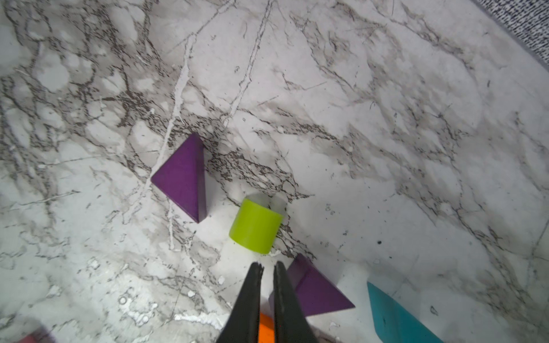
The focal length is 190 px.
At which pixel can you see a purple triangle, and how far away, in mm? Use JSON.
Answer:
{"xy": [317, 290], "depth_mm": 130}

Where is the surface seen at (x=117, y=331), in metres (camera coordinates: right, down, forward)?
(-0.108, 0.109, 0.137)

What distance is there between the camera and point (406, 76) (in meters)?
0.193

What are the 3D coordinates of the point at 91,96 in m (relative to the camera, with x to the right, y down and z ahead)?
(-0.143, -0.054, 0.154)

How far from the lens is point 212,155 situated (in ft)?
0.525

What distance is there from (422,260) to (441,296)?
32 mm

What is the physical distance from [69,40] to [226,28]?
5.04 inches

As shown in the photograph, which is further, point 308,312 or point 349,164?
point 349,164

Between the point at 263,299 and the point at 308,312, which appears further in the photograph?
the point at 263,299

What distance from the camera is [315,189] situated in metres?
0.167

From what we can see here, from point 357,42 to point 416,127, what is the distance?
0.097 m

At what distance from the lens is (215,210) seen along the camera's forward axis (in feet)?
0.508

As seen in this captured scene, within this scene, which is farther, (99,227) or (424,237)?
(424,237)

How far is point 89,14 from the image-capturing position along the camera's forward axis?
0.530 feet

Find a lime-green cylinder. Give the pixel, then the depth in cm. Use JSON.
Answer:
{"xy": [255, 226], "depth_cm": 13.9}

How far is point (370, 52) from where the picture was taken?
0.191 m

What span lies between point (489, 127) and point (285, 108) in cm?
21.5

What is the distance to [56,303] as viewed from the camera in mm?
135

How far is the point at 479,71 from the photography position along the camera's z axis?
0.206 m
